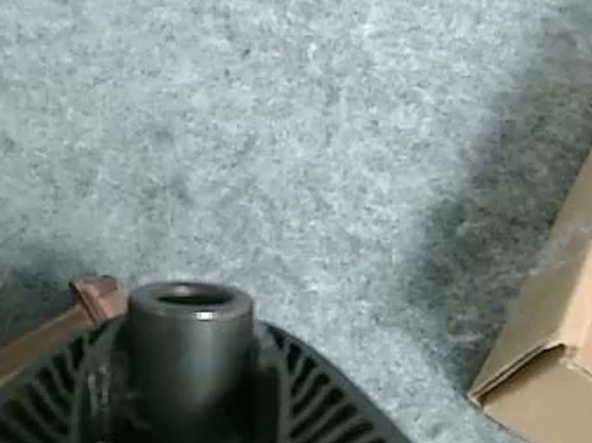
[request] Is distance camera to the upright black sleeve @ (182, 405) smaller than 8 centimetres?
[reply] No
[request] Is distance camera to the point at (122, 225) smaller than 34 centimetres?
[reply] Yes
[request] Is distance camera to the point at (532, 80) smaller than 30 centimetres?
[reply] Yes
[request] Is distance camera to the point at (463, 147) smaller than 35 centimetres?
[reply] Yes
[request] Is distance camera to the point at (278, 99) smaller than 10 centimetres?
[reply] No
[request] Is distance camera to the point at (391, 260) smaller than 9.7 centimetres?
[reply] No
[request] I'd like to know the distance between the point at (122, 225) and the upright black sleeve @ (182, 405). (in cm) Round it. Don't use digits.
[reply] Eight centimetres
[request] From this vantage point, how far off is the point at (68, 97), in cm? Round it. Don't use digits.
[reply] Twenty centimetres
